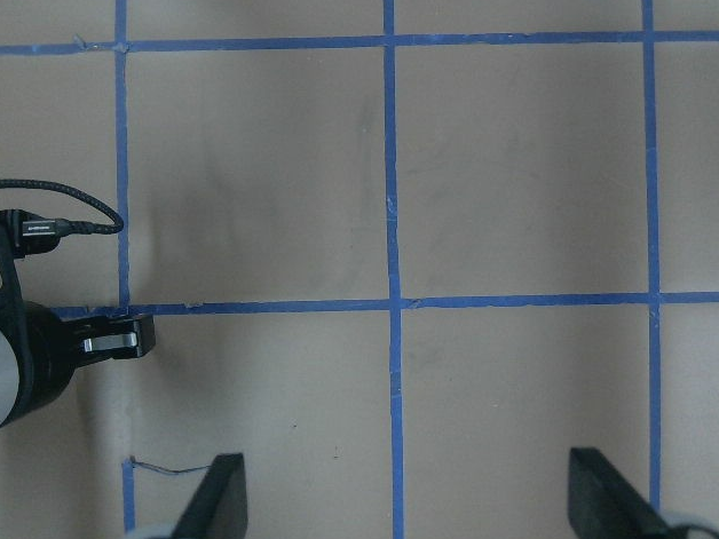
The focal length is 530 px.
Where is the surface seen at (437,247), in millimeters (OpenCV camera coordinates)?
(72, -20, 488)

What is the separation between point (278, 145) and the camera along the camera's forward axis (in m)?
0.486

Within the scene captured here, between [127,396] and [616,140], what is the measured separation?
19.93 inches

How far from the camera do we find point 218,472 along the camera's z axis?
5.25 inches

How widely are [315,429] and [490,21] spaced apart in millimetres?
407

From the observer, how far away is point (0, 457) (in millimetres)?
490

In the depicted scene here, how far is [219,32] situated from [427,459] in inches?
17.10

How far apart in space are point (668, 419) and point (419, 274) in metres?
0.268

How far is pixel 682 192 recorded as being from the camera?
0.487m

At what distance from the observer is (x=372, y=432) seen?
49.0 cm

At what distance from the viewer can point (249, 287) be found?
1.601 ft

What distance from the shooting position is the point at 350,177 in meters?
0.487

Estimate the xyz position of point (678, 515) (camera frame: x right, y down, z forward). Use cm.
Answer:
(29.8, 23.0, 49.1)

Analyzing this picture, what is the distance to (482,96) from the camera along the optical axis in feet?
1.593

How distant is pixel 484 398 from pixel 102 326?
12.94 inches

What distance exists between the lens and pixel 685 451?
19.31 inches

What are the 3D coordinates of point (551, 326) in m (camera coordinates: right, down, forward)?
(0.176, 0.053, 0.489)

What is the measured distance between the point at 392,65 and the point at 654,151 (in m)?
0.253
